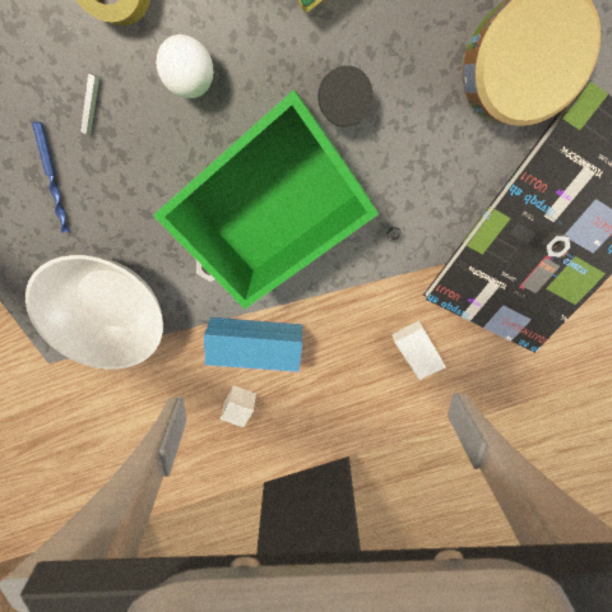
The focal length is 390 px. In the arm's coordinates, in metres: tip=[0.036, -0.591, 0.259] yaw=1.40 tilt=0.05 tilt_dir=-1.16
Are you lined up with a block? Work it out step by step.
Block: at (253, 344)
Going straight down, the gripper lands at: (309, 198)
Gap right in the image ≈ -0.054 m
Gap up in the image ≈ -0.139 m
Image right, in the arm's axes = (cos(yaw), sin(yaw)) = (cos(1.40), sin(1.40)) = (0.170, 0.985)
Image up, in the arm's axes = (-sin(yaw), cos(yaw)) = (-0.985, 0.170)
Move = gap right · image right + gap up · image up = -0.054 · (0.170, 0.985) + (-0.139) · (-0.985, 0.170) = (0.128, -0.077) m
Goal = tip + move = (0.036, -0.591) + (0.128, -0.077) = (0.164, -0.668) m
Distance to move = √(0.128² + (-0.077)²) = 0.149 m
Lined up (within 0.02 m)? 0.149 ≥ 0.02, so no
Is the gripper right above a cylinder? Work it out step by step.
Cylinder: at (344, 96)
Going straight down, the gripper lands at: (309, 198)
Gap right in the image ≈ 0.024 m
Gap up in the image ≈ 0.081 m
Image right, in the arm's axes = (cos(yaw), sin(yaw)) = (cos(1.40), sin(1.40)) = (0.170, 0.985)
Image up, in the arm's axes = (-sin(yaw), cos(yaw)) = (-0.985, 0.170)
Move = gap right · image right + gap up · image up = 0.024 · (0.170, 0.985) + 0.081 · (-0.985, 0.170) = (-0.076, 0.037) m
Goal = tip + move = (0.036, -0.591) + (-0.076, 0.037) = (-0.040, -0.554) m
Distance to move = √((-0.076)² + 0.037²) = 0.085 m
Lined up (within 0.02 m)? 0.085 ≥ 0.02, so no
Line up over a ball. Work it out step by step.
Ball: at (185, 66)
Going straight down, the gripper lands at: (309, 198)
Gap right in the image ≈ -0.089 m
Gap up in the image ≈ 0.097 m
Image right, in the arm's axes = (cos(yaw), sin(yaw)) = (cos(1.40), sin(1.40)) = (0.170, 0.985)
Image up, in the arm's axes = (-sin(yaw), cos(yaw)) = (-0.985, 0.170)
Move = gap right · image right + gap up · image up = -0.089 · (0.170, 0.985) + 0.097 · (-0.985, 0.170) = (-0.111, -0.071) m
Goal = tip + move = (0.036, -0.591) + (-0.111, -0.071) = (-0.075, -0.662) m
Distance to move = √((-0.111)² + (-0.071)²) = 0.132 m
Lined up before the move (within 0.02 m)? 0.132 ≥ 0.02, so no
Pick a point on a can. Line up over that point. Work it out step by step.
Can: at (531, 59)
Going straight down, the gripper lands at: (309, 198)
Gap right in the image ≈ 0.152 m
Gap up in the image ≈ 0.106 m
Image right, in the arm's axes = (cos(yaw), sin(yaw)) = (cos(1.40), sin(1.40)) = (0.170, 0.985)
Image up, in the arm's axes = (-sin(yaw), cos(yaw)) = (-0.985, 0.170)
Move = gap right · image right + gap up · image up = 0.152 · (0.170, 0.985) + 0.106 · (-0.985, 0.170) = (-0.079, 0.168) m
Goal = tip + move = (0.036, -0.591) + (-0.079, 0.168) = (-0.043, -0.423) m
Distance to move = √((-0.079)² + 0.168²) = 0.186 m
Lined up before the move (within 0.02 m)? 0.186 ≥ 0.02, so no
